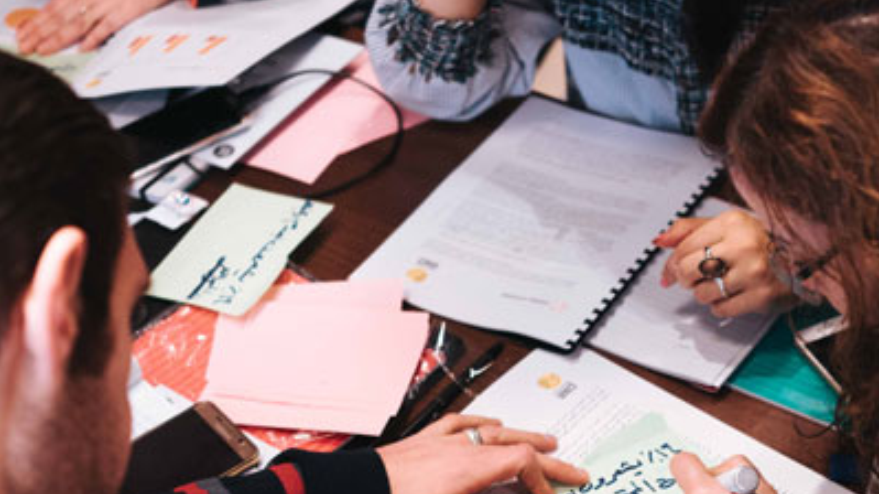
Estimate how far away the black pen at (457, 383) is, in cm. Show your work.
Edges: (399, 437), (496, 340)
True size across the view ≈ 13.3 cm
Size in pixels = √((496 - 399)² + (437 - 340)²) = 137 px
Focal length ≈ 1370 px
Depth = focal length × true size / size in pixels = 1370 × 13.3 / 137 = 133.0 cm
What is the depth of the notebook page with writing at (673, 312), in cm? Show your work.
Edges: (738, 208), (617, 359)
True size across the view ≈ 19.1 cm
Size in pixels = √((738 - 617)² + (359 - 208)²) = 193 px
Depth = focal length × true size / size in pixels = 1370 × 19.1 / 193 = 135.6 cm
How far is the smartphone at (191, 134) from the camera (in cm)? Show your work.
Edges: (132, 151), (241, 97)
True size across the view ≈ 14.0 cm
Size in pixels = √((241 - 132)² + (151 - 97)²) = 122 px
Depth = focal length × true size / size in pixels = 1370 × 14.0 / 122 = 157.2 cm
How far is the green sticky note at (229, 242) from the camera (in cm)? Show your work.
Edges: (148, 295), (331, 206)
True size across the view ≈ 21.6 cm
Size in pixels = √((331 - 148)² + (295 - 206)²) = 203 px
Depth = focal length × true size / size in pixels = 1370 × 21.6 / 203 = 145.8 cm
